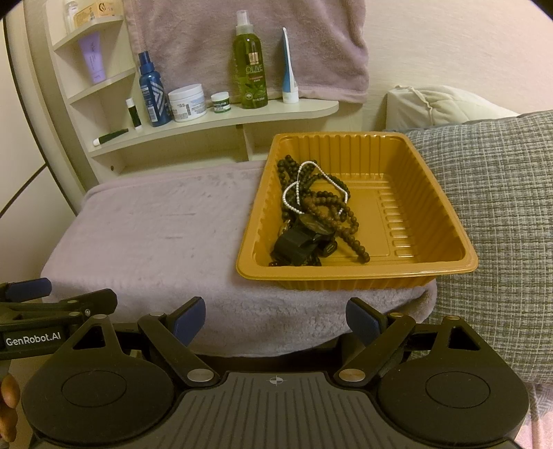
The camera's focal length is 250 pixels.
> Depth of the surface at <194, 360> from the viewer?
2.5 inches
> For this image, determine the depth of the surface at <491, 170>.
9.0 inches
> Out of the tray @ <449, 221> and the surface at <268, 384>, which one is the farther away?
the tray @ <449, 221>
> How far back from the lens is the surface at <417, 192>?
11.3 inches
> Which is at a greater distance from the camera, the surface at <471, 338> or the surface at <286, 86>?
the surface at <286, 86>
